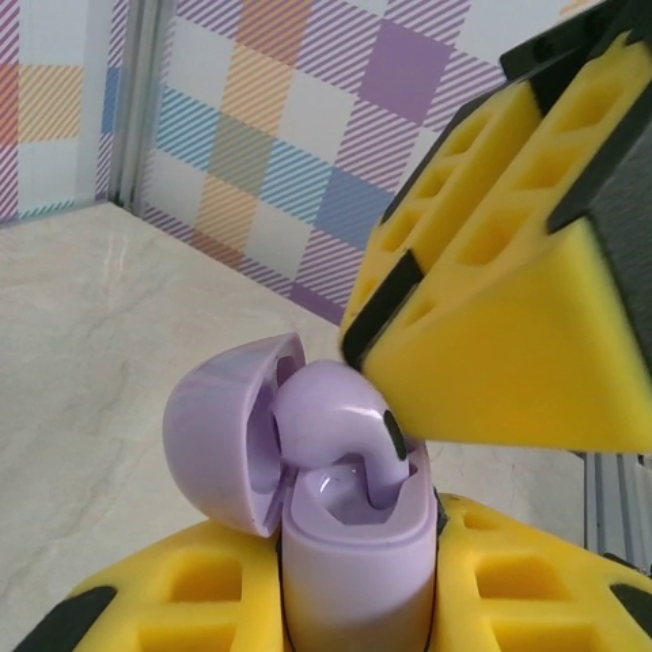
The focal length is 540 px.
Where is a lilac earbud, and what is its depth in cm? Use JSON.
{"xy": [332, 414], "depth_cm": 7.1}
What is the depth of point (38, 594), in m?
0.313
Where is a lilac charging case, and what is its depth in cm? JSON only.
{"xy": [355, 545], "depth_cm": 6.0}
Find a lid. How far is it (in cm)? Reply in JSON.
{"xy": [209, 435], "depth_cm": 6.2}
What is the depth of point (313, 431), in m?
0.071
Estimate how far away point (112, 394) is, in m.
0.459
